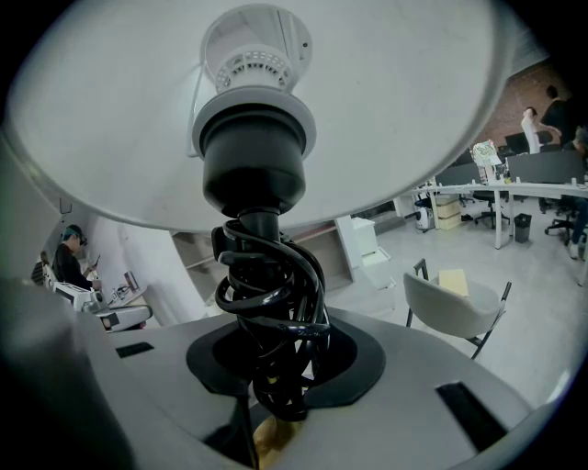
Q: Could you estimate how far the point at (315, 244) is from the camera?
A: approximately 73.5 cm
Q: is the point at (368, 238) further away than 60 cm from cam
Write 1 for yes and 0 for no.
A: 1
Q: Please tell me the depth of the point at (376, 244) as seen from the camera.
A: approximately 110.6 cm
